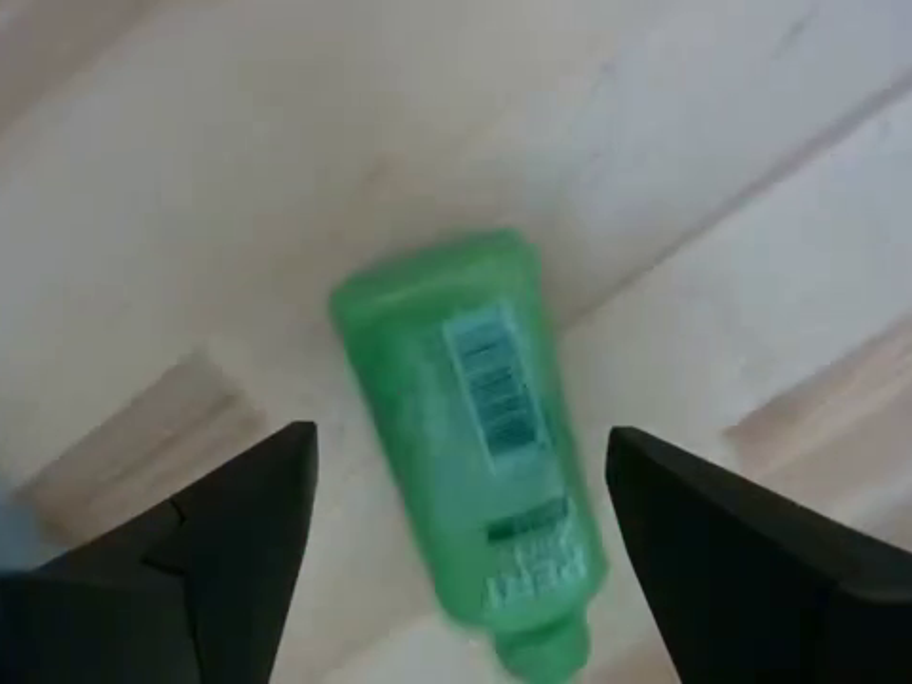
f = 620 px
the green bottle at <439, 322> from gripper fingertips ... 2.4 centimetres
